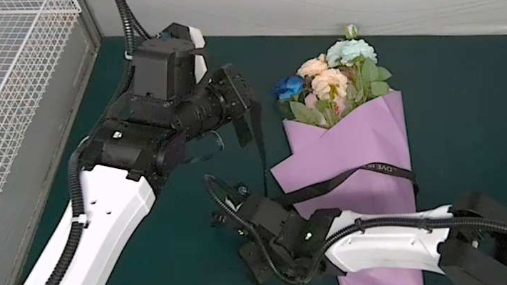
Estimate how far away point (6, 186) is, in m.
0.634
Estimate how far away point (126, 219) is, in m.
0.487
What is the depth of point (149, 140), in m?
0.518
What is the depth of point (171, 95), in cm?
56.6
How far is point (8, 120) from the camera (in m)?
0.644
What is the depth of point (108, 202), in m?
0.478
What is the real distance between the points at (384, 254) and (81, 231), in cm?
31.8
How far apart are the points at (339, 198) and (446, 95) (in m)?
0.347
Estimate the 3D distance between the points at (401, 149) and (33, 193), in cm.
72.7
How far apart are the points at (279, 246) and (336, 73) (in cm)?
47.4
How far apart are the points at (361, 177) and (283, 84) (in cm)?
26.2
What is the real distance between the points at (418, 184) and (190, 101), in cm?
50.7
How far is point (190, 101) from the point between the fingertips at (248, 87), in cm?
15.9
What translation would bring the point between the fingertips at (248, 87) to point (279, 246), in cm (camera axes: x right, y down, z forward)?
5.2, 21.4, -7.0
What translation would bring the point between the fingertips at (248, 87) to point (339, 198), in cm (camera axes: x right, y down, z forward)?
13.9, 20.3, 17.9
